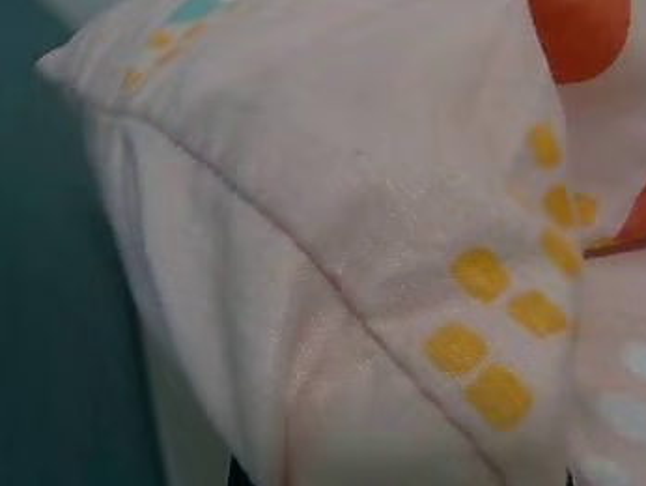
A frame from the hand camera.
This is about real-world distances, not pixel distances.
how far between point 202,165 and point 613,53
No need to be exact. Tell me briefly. About 64 millimeters apart.
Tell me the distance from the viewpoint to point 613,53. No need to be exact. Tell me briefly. Looks like 108 millimeters.
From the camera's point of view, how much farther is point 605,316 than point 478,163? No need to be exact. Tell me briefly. 35 millimeters farther.
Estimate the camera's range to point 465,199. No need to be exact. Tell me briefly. Roughly 68 millimeters.
